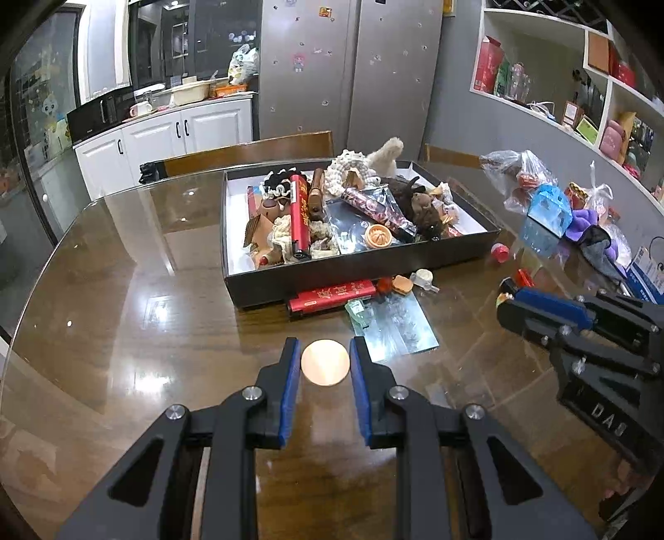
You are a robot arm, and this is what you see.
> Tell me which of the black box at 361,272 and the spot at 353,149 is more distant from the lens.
The spot at 353,149.
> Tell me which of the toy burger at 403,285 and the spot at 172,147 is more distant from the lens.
The spot at 172,147.
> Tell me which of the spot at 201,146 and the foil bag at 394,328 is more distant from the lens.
The spot at 201,146.
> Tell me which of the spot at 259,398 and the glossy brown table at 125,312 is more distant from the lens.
The glossy brown table at 125,312.
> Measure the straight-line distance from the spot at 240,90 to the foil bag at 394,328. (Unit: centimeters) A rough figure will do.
About 172 centimeters.
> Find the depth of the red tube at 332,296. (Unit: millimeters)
About 214 millimeters.
